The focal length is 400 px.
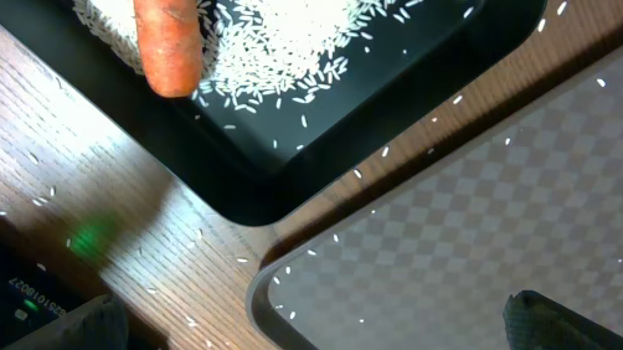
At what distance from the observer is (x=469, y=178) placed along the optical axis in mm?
248

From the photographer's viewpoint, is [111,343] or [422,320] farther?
[422,320]

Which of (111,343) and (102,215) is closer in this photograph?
(111,343)

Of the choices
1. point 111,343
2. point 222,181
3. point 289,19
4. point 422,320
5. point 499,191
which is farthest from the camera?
point 422,320

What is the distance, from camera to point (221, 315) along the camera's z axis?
1.001 feet

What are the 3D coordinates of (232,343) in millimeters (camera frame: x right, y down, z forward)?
(-62, 133, 319)

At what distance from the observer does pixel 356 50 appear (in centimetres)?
21.0

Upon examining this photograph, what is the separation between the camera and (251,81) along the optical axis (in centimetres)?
21.7

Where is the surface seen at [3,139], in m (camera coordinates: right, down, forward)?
(-0.181, -0.021, 0.236)

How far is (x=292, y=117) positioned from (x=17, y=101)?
6.06 inches

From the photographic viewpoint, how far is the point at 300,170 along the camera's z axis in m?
0.23

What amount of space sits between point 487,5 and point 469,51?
0.03 metres

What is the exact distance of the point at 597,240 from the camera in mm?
272

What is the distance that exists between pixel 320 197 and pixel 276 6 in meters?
0.12

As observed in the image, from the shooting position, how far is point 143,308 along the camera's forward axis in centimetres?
30.2

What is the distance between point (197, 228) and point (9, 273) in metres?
0.12

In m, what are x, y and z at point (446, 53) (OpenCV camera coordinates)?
(0.069, -0.062, 0.206)

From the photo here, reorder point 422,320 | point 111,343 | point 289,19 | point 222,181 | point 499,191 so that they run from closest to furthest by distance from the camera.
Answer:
point 111,343 < point 289,19 < point 222,181 < point 499,191 < point 422,320

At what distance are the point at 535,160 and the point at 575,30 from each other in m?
0.08

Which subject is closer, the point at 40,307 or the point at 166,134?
the point at 166,134

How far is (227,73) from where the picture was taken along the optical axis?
21.5 cm

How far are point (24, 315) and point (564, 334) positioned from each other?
303mm

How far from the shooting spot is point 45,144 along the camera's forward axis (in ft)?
0.78
